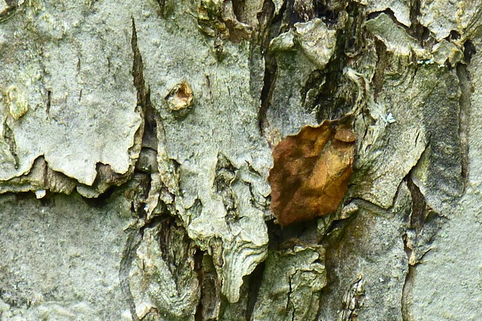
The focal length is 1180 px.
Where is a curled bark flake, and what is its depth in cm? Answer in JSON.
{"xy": [311, 172], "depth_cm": 25.6}
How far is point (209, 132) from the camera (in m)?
0.254
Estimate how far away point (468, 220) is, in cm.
25.5
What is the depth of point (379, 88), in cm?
25.7
